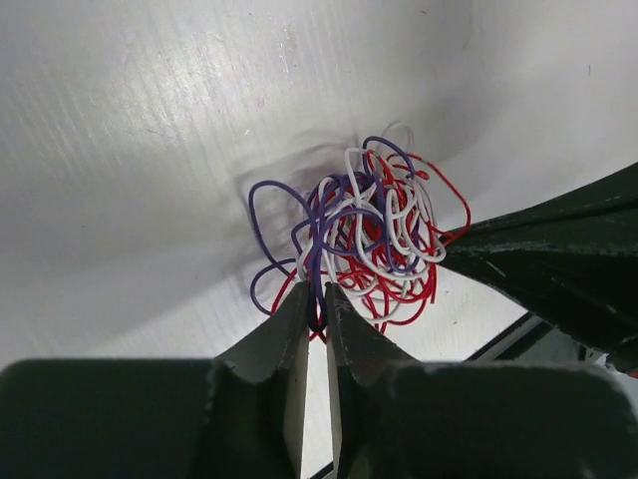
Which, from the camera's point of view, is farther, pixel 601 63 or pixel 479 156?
pixel 601 63

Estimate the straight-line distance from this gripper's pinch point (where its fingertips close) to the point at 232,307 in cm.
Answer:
4.2

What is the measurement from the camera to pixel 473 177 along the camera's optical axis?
22.1cm

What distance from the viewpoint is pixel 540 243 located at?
148 mm

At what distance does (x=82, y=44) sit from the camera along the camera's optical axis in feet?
0.37

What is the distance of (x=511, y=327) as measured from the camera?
309mm

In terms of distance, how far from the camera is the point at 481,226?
0.551 ft

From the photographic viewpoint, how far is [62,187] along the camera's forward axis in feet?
0.40

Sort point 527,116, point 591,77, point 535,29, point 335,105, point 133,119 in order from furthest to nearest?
point 591,77 → point 527,116 → point 535,29 → point 335,105 → point 133,119

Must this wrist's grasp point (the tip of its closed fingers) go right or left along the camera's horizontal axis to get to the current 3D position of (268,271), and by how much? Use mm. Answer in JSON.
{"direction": "left", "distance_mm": 21}

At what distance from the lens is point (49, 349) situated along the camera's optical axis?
13.4 centimetres

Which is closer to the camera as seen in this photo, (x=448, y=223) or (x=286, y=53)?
(x=286, y=53)

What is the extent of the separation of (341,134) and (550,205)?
9.0cm

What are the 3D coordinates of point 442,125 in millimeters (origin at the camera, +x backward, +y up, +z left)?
(-196, 60, -60)

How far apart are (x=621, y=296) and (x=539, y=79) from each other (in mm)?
137

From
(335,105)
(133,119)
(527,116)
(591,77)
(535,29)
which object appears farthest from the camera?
(591,77)

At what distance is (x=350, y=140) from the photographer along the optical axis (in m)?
0.17

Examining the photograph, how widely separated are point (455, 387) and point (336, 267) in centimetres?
15.1

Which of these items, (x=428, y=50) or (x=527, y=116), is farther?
(x=527, y=116)

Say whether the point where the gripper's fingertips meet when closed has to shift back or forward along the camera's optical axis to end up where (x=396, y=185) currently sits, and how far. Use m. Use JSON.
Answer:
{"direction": "forward", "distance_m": 0.019}

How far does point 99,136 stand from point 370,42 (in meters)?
0.11

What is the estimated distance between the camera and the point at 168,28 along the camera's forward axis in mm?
122

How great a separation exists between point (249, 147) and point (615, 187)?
13.7 centimetres

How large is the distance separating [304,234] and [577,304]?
11.8 cm

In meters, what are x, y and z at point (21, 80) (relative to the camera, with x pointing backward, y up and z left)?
(-0.108, 0.046, 0.084)

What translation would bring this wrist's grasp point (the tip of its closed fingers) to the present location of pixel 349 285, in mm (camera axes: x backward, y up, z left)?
(-35, -2, -15)

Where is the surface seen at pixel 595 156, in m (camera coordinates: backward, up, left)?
(-0.285, 0.066, -0.202)
